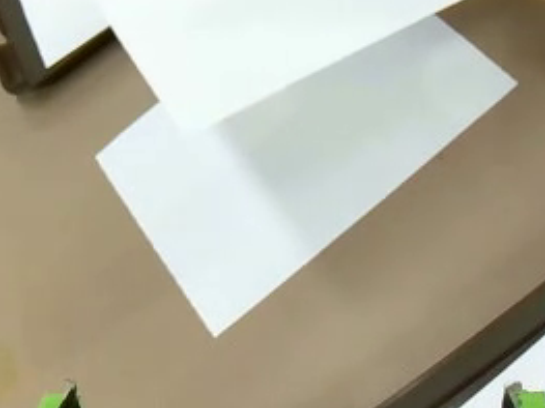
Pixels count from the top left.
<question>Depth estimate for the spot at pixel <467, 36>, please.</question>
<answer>56.8 cm</answer>
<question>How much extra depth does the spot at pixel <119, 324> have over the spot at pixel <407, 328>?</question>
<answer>7.8 cm</answer>
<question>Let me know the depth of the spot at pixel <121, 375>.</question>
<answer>55.5 cm</answer>
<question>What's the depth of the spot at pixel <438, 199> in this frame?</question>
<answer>52.4 cm</answer>
